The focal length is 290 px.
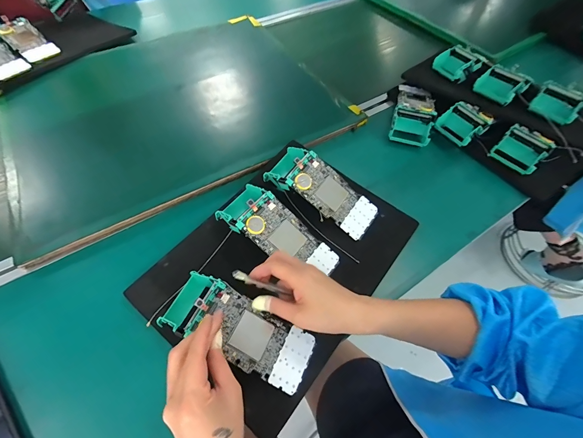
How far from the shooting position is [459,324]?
0.329m

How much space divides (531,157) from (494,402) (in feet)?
1.353

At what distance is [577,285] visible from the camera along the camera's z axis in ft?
3.586

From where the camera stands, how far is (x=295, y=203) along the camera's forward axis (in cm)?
43.9

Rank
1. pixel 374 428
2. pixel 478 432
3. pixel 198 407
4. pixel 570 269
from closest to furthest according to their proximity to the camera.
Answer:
pixel 198 407 → pixel 478 432 → pixel 374 428 → pixel 570 269

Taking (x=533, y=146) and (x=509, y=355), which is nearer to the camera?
(x=509, y=355)

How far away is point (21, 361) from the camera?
436 millimetres

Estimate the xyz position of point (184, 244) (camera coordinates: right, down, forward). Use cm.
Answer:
(-15.0, 3.6, 41.1)

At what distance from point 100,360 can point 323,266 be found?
43.4cm

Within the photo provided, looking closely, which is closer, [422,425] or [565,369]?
[565,369]

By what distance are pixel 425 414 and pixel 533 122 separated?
0.523 meters

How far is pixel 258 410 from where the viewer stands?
30.6 cm

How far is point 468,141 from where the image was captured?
20.43 inches

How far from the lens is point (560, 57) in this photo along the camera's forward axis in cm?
86.1

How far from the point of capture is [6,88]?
1.949 feet

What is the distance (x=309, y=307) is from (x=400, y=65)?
57.65 inches

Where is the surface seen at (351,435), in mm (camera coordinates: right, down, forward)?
(92, 334, 455)

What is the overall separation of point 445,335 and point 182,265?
33.9 centimetres

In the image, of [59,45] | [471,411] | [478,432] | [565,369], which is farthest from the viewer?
[59,45]

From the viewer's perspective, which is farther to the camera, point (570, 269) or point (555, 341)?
point (570, 269)

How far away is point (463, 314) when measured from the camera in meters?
0.334

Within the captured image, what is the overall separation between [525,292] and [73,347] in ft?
2.182

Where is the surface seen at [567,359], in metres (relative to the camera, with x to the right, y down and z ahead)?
(0.251, 0.128, 0.268)
